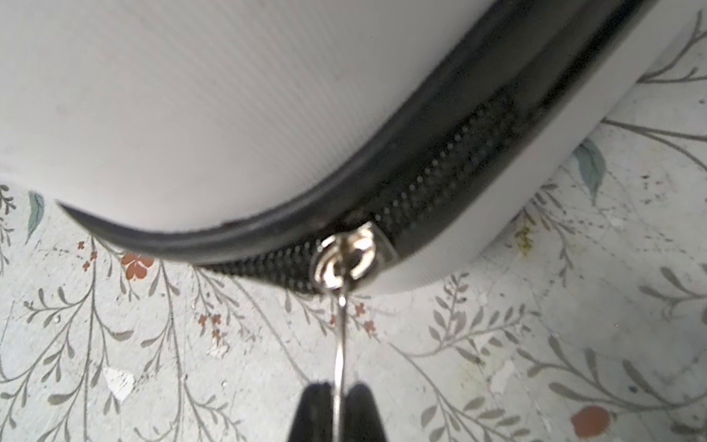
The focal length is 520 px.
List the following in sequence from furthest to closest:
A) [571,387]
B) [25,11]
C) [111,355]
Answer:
[111,355]
[571,387]
[25,11]

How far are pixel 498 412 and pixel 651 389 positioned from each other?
44 mm

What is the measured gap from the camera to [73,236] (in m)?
0.24

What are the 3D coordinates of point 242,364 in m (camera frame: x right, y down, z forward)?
(-0.041, 0.047, 0.204)

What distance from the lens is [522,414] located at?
17.3 centimetres

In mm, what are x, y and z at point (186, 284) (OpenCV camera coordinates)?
(-69, 22, 220)

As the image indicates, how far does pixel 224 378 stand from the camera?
20.5 cm

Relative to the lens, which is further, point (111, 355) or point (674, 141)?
point (111, 355)

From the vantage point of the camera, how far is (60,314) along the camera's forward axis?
0.769 ft

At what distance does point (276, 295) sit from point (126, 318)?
6.7 centimetres

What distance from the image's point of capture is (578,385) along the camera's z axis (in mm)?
171

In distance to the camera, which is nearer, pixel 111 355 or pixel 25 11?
pixel 25 11

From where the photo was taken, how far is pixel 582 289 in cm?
17.6

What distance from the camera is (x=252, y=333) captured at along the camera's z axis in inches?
8.10

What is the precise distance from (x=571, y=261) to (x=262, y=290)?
0.11m

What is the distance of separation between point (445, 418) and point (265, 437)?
6.3 centimetres

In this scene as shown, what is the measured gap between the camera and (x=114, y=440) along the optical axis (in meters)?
0.21

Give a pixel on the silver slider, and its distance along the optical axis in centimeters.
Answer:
[348,263], 10.4 centimeters
